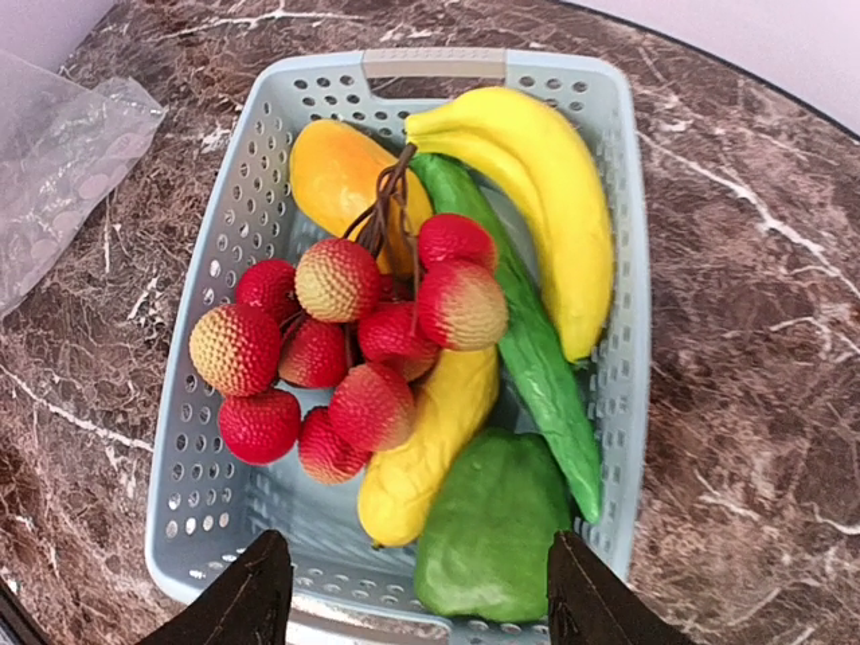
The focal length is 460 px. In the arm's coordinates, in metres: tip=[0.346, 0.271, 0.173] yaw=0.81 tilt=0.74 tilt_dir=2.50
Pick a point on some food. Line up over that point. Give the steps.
Food: at (500, 509)
Going straight down, the gripper lands at: (446, 509)
Error right in the picture ≈ 0.023 m
Error up in the picture ≈ 0.000 m
Picture right, in the arm's axes = (cos(yaw), sin(yaw)) = (cos(0.81), sin(0.81)) = (0.689, 0.724)
Picture up, in the arm's axes = (-sin(yaw), cos(yaw)) = (-0.724, 0.689)
Move = error right * picture right + error up * picture up = 0.023 * (0.689, 0.724) + 0.000 * (-0.724, 0.689) = (0.016, 0.017) m
Goal = tip + move = (0.346, 0.271) + (0.016, 0.017) = (0.362, 0.288) m
Length of the move = sqrt(0.016^2 + 0.017^2) = 0.023 m
Lined up before moving (within 0.02 m)? 0.023 >= 0.02, so no
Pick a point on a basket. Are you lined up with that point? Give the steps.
Basket: at (212, 503)
Going straight down, the gripper lands at: (446, 509)
Error right in the picture ≈ -0.127 m
Error up in the picture ≈ -0.006 m
Picture right, in the arm's axes = (cos(yaw), sin(yaw)) = (cos(0.81), sin(0.81)) = (0.689, 0.724)
Picture up, in the arm's axes = (-sin(yaw), cos(yaw)) = (-0.724, 0.689)
Move = error right * picture right + error up * picture up = -0.127 * (0.689, 0.724) + (-0.006) * (-0.724, 0.689) = (-0.083, -0.096) m
Goal = tip + move = (0.346, 0.271) + (-0.083, -0.096) = (0.263, 0.175) m
Length of the move = sqrt((-0.083)^2 + (-0.096)^2) = 0.127 m
Lined up (within 0.02 m)? 0.127 >= 0.02, so no
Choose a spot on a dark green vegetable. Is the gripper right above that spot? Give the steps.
Dark green vegetable: at (530, 348)
Going straight down, the gripper lands at: (446, 509)
Error right in the picture ≈ 0.040 m
Error up in the picture ≈ 0.071 m
Picture right, in the arm's axes = (cos(yaw), sin(yaw)) = (cos(0.81), sin(0.81)) = (0.689, 0.724)
Picture up, in the arm's axes = (-sin(yaw), cos(yaw)) = (-0.724, 0.689)
Move = error right * picture right + error up * picture up = 0.040 * (0.689, 0.724) + 0.071 * (-0.724, 0.689) = (-0.024, 0.078) m
Goal = tip + move = (0.346, 0.271) + (-0.024, 0.078) = (0.322, 0.349) m
Length of the move = sqrt((-0.024)^2 + 0.078^2) = 0.082 m
Lined up (within 0.02 m)? 0.082 >= 0.02, so no
